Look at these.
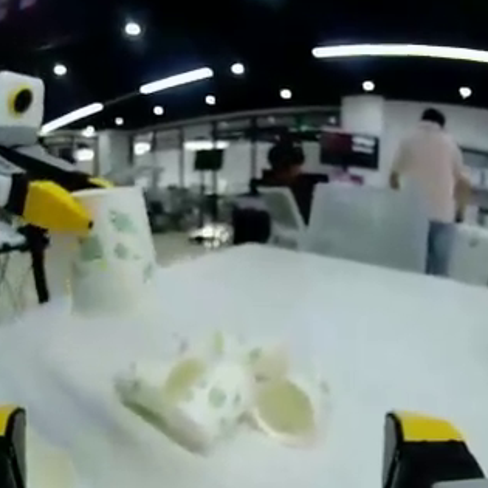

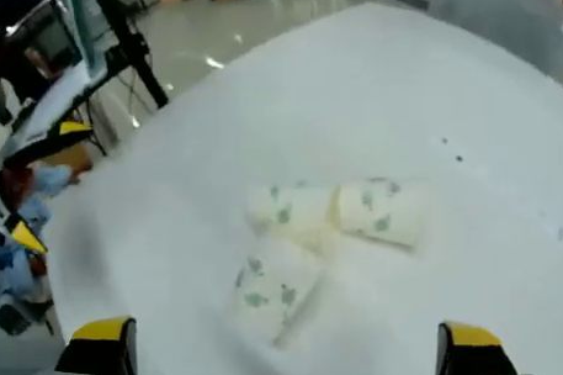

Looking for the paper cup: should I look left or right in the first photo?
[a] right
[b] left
[b] left

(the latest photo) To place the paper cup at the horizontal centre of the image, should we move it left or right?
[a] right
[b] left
[b] left

